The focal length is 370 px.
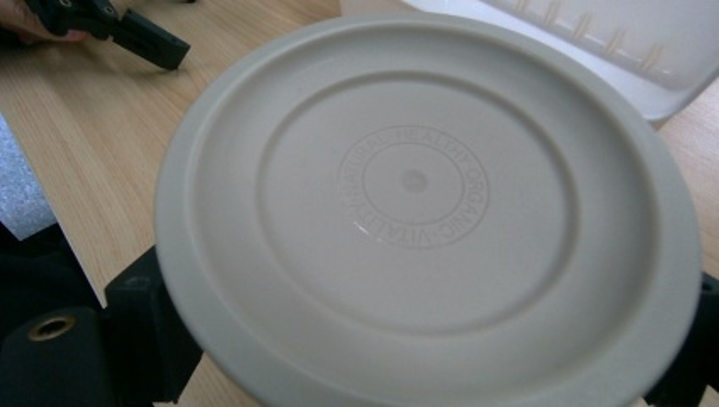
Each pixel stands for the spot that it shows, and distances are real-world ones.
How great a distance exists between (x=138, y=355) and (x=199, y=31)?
11.33 inches

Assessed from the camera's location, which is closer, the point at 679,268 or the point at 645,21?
the point at 679,268

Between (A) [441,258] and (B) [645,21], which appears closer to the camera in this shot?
(A) [441,258]

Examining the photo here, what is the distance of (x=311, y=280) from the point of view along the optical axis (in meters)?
0.068

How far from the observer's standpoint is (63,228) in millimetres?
184

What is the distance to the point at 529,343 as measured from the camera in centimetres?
6.1

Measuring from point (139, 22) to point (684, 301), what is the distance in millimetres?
280

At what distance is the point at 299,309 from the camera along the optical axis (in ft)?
0.208

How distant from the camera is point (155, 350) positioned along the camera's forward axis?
0.063 meters

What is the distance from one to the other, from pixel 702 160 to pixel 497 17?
0.161 meters

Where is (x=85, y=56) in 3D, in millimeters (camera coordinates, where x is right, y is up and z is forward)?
(-199, 107, 267)

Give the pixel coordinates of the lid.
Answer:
(424, 211)

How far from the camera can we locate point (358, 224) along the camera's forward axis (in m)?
0.075

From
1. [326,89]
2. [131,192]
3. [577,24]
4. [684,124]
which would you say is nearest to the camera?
[326,89]

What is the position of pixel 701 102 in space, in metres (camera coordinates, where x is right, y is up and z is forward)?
(0.220, 0.065, 0.235)

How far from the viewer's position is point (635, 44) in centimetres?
24.7

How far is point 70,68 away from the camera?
0.259 meters

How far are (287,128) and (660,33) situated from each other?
275 mm
